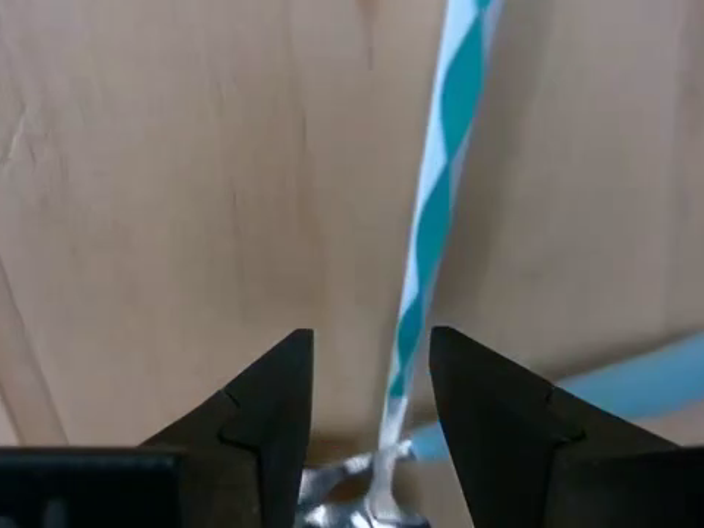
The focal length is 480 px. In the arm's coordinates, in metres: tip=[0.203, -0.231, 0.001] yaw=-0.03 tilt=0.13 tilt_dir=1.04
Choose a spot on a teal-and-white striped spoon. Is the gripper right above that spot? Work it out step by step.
Teal-and-white striped spoon: pixel (427, 251)
Spot straight below the gripper: (372, 334)
Gap right in the picture ~ 0.012 m
Gap up in the picture ~ 0.022 m
Picture right, in the arm's axes = (cos(yaw), sin(yaw)) = (cos(-0.03), sin(-0.03)) = (1.000, -0.030)
Picture up, in the arm's axes = (-sin(yaw), cos(yaw)) = (0.030, 1.000)
Move = gap right * picture right + gap up * picture up = 0.012 * (1.000, -0.030) + 0.022 * (0.030, 1.000) = (0.013, 0.022) m
New position = tip + move = (0.203, -0.231) + (0.013, 0.022) = (0.216, -0.209) m
Length of the move = sqrt(0.013**2 + 0.022**2) = 0.026 m
Lined up (within 0.02 m)? 0.026 >= 0.02, so no
